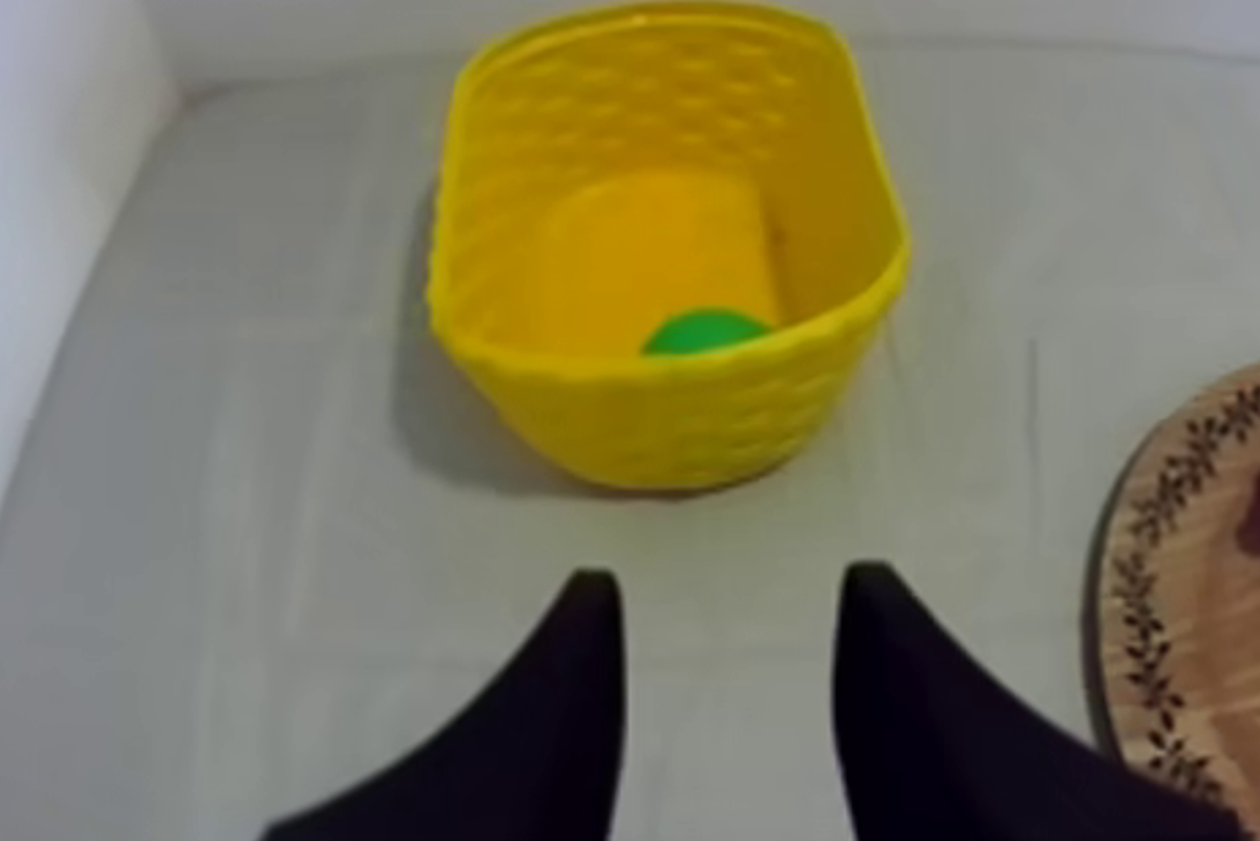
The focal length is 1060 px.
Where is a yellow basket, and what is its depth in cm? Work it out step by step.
Position in the image: (673, 420)
Edges: (431, 246), (910, 246)
Size in the image = 910 - 431 = 479 px
True size: about 19.8 cm
Depth = focal length * true size / size in the image = 1060 * 19.8 / 479 = 43.8 cm
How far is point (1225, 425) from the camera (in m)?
0.48
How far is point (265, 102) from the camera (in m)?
0.66
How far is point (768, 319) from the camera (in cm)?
54.0
